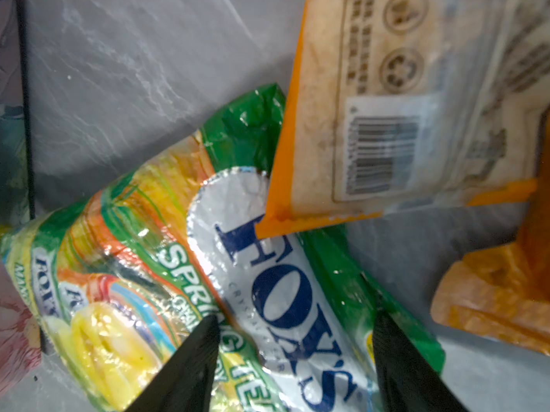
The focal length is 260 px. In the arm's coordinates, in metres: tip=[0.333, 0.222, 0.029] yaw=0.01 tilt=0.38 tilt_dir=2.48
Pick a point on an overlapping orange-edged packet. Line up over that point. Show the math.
Overlapping orange-edged packet: pixel (395, 94)
Going straight down, the gripper lands at: (292, 328)
Error right in the image ≈ 0.028 m
Error up in the image ≈ 0.075 m
Image right, in the arm's axes = (cos(yaw), sin(yaw)) = (cos(0.01), sin(0.01)) = (1.000, 0.010)
Image up, in the arm's axes = (-sin(yaw), cos(yaw)) = (-0.010, 1.000)
Move = error right × image right + error up × image up = 0.028 × (1.000, 0.010) + 0.075 × (-0.010, 1.000) = (0.027, 0.075) m
Goal = tip + move = (0.333, 0.222) + (0.027, 0.075) = (0.360, 0.297) m
Length of the move = √(0.027² + 0.075²) = 0.080 m
Lined up already (within 0.02 m)? 0.080 ≥ 0.02, so no
